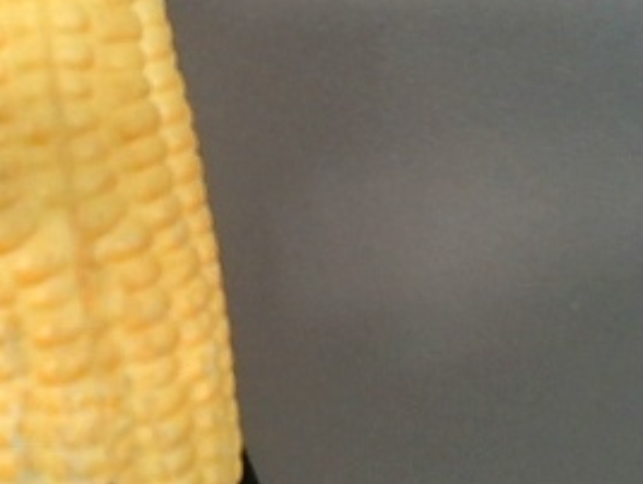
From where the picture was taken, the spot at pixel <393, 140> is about 17.1 centimeters away.
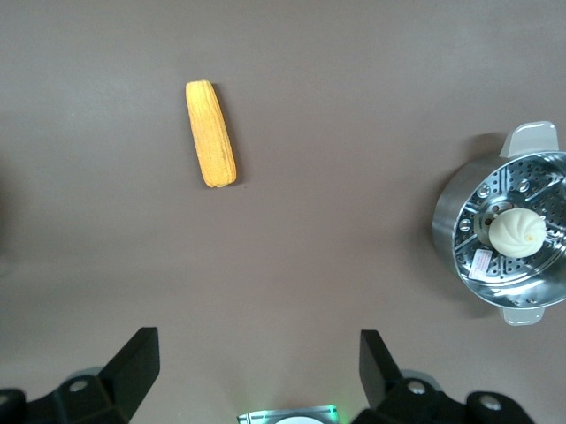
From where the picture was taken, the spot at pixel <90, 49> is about 50.1 centimeters away.
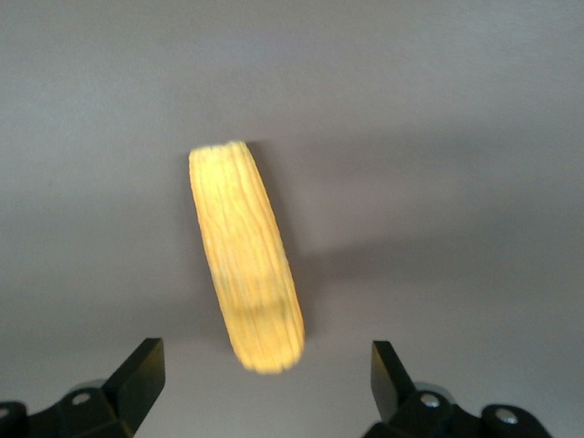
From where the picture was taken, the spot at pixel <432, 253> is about 26.0 centimeters away.
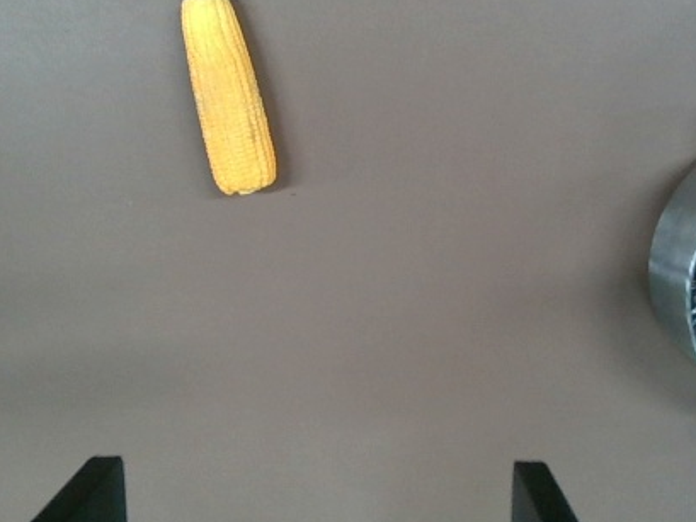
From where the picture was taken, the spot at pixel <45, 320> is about 60.4 centimeters away.
